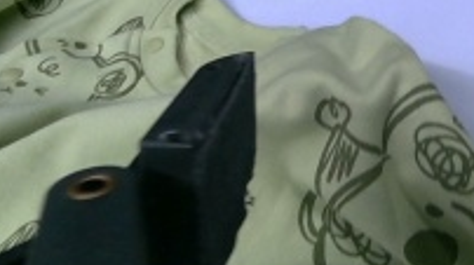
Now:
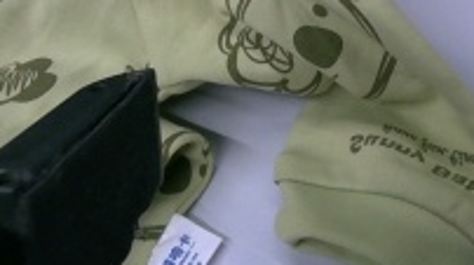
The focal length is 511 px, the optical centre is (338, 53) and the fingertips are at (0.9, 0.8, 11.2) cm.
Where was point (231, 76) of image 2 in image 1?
out of view
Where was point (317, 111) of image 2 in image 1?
out of view
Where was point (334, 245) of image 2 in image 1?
out of view
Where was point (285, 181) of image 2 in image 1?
out of view
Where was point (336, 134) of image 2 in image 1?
out of view
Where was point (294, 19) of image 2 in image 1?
[407, 225]
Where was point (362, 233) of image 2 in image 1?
out of view
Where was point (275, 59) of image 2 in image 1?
[369, 252]
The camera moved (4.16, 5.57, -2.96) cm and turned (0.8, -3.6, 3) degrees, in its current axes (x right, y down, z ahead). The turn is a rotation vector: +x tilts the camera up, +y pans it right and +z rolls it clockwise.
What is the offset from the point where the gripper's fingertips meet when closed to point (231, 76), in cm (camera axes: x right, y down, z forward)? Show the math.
Same point in image 1: out of view, so can't triangulate
Depth: about 16.8 cm
Right of the camera = (x - centre x) * depth / focal length = (231 - 338) * 16.8 / 511 = -3.5 cm
Down from the camera = (y - centre y) * depth / focal length = (76 - 53) * 16.8 / 511 = 0.8 cm
From the fingertips = (right, down, depth) - fingertips = (-3.5, 0.8, 16.8) - (0.9, 0.8, 11.2) = (-4.4, 0.0, 5.6) cm
Is that point where the fingertips would close? no
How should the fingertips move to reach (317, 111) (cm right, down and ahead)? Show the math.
Same point in image 1: out of view, so can't triangulate
Depth: about 17.7 cm
Right of the camera = (x - centre x) * depth / focal length = (317 - 338) * 17.7 / 511 = -0.7 cm
Down from the camera = (y - centre y) * depth / focal length = (111 - 53) * 17.7 / 511 = 2.0 cm
From the fingertips = (right, down, depth) - fingertips = (-0.7, 2.0, 17.7) - (0.9, 0.8, 11.2) = (-1.6, 1.2, 6.5) cm
Is that point where the fingertips would close? no
